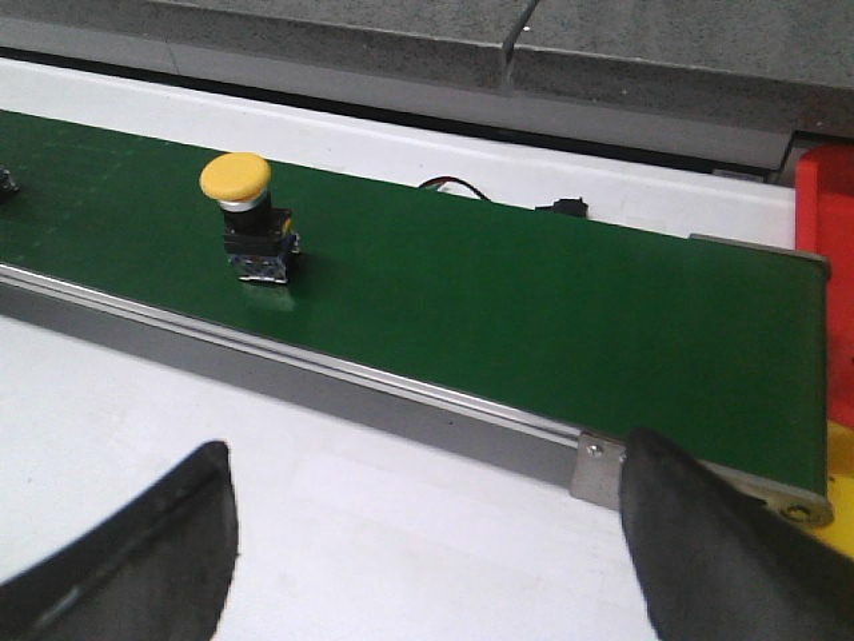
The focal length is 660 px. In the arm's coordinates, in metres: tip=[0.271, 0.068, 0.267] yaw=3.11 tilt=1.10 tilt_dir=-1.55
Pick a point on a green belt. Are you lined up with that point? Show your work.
Green belt: at (534, 309)
Spot straight below the gripper: below the image
Gap right in the image ≈ 0.040 m
Gap up in the image ≈ 0.194 m
Image right, in the arm's axes = (cos(yaw), sin(yaw)) = (cos(3.11), sin(3.11)) = (-1.000, 0.032)
Image up, in the arm's axes = (-sin(yaw), cos(yaw)) = (-0.032, -1.000)
Move = gap right × image right + gap up × image up = 0.040 × (-1.000, 0.032) + 0.194 × (-0.032, -1.000) = (-0.046, -0.193) m
New position = tip + move = (0.271, 0.068) + (-0.046, -0.193) = (0.225, -0.125) m
Distance to move = √((-0.046)² + (-0.193)²) = 0.198 m
Lined up (within 0.02 m)? 0.198 ≥ 0.02, so no
